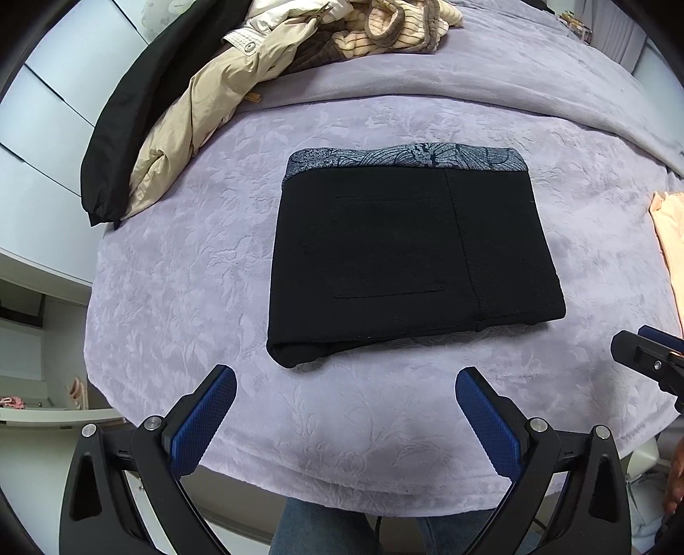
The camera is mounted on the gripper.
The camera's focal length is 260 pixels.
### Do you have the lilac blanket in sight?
Yes

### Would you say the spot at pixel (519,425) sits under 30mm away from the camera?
No

